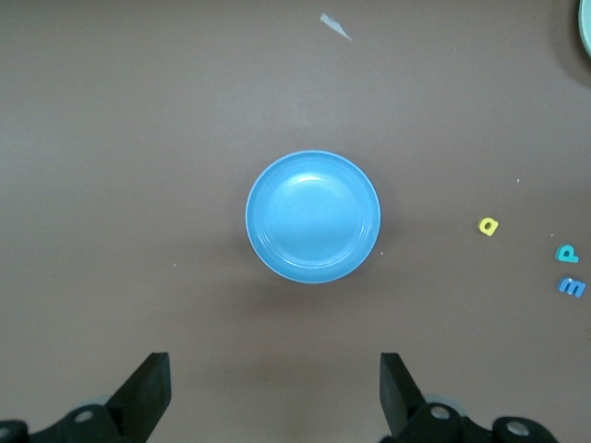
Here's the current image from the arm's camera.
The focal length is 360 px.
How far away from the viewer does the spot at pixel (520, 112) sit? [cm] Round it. The z-distance from the camera to the spot at pixel (520, 112) is 52cm.
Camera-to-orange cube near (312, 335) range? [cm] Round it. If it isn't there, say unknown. unknown
